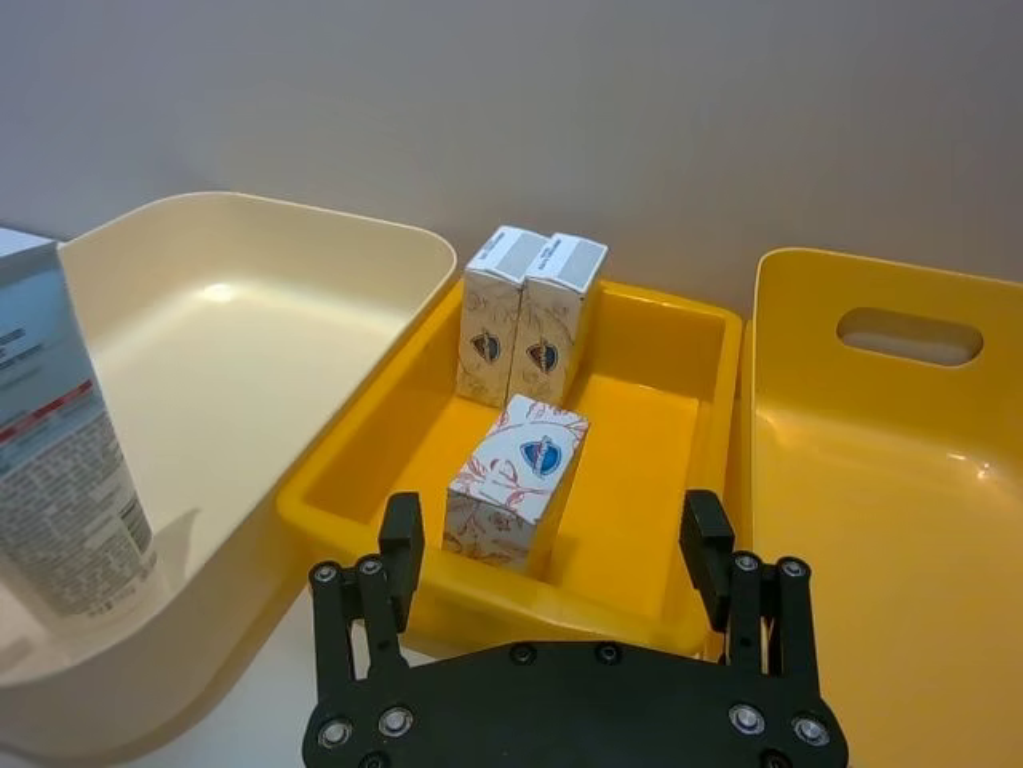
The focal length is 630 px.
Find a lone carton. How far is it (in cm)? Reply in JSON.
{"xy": [517, 484], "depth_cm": 23.0}
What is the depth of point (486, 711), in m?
0.11
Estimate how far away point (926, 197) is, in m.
0.33
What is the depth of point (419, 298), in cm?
46.4
